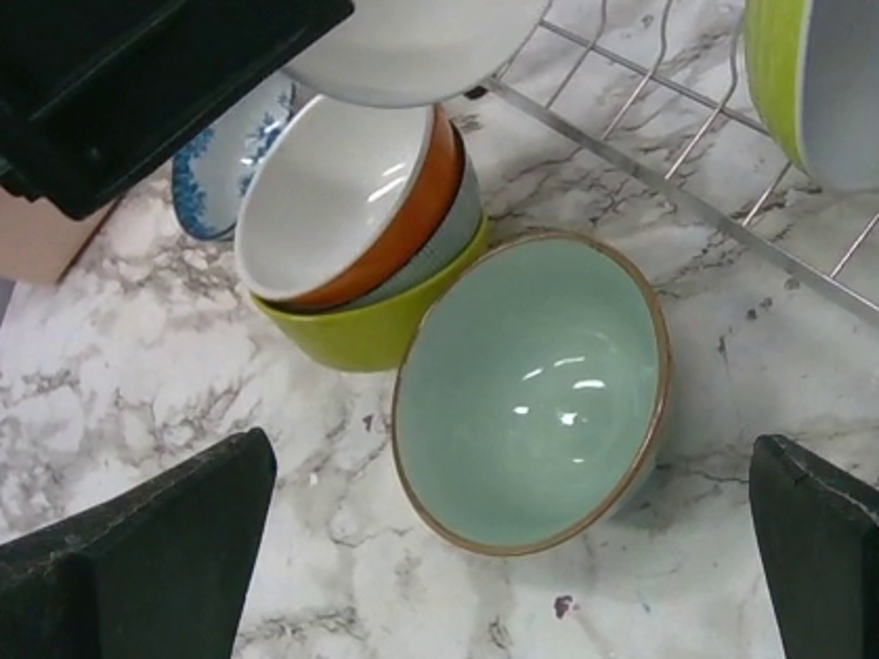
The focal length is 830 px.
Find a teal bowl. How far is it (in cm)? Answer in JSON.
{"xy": [527, 414], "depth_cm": 35.7}
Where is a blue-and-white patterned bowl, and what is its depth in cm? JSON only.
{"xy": [217, 164], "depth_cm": 48.3}
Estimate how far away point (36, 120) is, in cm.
18.3
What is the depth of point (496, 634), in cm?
34.3
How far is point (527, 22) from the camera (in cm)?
25.0
